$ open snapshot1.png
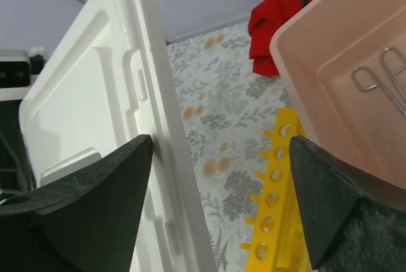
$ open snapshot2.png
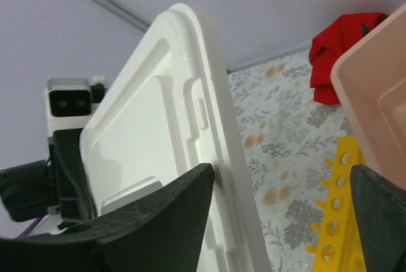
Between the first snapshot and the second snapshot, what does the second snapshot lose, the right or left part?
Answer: right
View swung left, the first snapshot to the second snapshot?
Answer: yes
